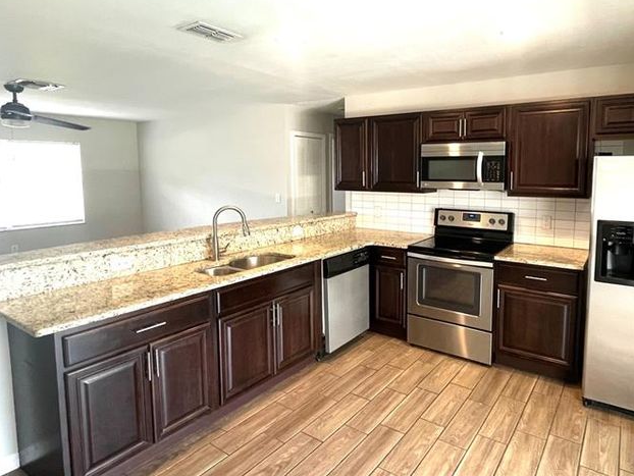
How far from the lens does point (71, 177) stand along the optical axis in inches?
286

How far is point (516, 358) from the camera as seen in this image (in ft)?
9.90

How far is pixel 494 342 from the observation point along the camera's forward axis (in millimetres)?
3101

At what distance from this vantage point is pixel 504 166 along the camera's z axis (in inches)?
124

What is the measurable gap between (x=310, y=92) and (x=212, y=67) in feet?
4.11

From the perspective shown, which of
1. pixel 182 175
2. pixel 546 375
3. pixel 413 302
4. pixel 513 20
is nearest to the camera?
pixel 513 20

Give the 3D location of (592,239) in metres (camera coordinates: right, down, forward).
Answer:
(1.79, 0.01, 2.38)

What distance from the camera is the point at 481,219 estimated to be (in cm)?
360

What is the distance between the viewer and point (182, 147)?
22.8 feet

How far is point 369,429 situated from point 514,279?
1.50 m

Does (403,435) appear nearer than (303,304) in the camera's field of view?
Yes

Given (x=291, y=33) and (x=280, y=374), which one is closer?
(x=291, y=33)

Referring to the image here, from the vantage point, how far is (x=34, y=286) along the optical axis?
94.8 inches

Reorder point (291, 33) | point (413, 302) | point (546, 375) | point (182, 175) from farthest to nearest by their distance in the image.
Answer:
point (182, 175)
point (413, 302)
point (546, 375)
point (291, 33)

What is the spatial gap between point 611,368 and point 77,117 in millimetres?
7961

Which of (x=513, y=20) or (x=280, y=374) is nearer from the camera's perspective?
(x=513, y=20)

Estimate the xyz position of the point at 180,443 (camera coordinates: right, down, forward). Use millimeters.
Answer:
(-750, 1173, 2576)

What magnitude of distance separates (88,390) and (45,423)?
281 millimetres

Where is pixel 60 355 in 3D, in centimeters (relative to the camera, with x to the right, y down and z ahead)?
(-110, 50, 201)

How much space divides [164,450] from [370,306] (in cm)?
199

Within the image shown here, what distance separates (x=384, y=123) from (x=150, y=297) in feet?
8.56

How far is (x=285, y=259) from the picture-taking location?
129 inches

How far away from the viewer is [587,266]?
2.61 metres
